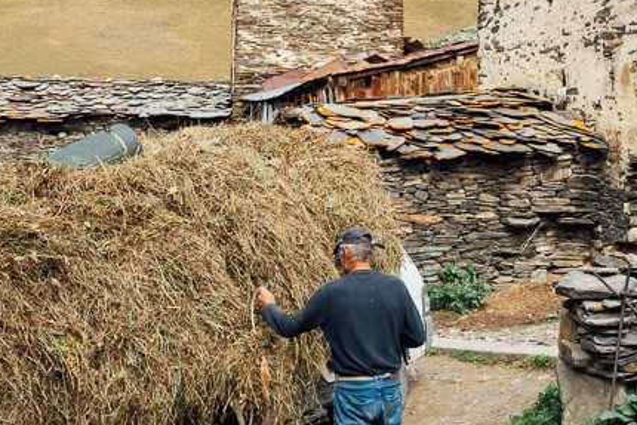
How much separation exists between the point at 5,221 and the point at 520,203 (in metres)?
8.43

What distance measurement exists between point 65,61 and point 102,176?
37.8m

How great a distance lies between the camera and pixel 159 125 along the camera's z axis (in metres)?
20.2

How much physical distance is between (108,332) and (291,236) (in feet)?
4.96

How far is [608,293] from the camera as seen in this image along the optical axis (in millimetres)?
5518

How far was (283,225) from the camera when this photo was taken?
5.63 meters

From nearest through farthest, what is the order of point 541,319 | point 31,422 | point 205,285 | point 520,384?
1. point 31,422
2. point 205,285
3. point 520,384
4. point 541,319

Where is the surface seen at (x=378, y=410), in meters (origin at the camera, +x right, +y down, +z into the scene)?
(0.32, 1.04, 4.45)

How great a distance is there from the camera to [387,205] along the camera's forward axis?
7.07 m

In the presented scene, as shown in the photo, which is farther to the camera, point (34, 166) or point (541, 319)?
point (541, 319)

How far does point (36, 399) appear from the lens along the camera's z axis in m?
4.17

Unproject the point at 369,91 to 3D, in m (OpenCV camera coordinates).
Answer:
(1.02, -2.40, 16.36)

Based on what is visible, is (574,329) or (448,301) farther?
(448,301)

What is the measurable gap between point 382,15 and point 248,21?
10.8 ft

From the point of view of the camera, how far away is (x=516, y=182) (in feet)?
38.4

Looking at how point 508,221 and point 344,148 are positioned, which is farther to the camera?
point 508,221

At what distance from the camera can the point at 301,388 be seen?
5658 mm

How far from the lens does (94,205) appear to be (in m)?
4.98

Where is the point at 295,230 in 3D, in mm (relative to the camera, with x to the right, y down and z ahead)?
(-142, 116, 5736)

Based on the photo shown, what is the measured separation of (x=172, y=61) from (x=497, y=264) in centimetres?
3316

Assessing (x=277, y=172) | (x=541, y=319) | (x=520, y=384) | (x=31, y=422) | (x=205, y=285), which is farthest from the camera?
(x=541, y=319)

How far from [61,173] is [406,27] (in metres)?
43.8

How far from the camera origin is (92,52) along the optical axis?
4297 cm
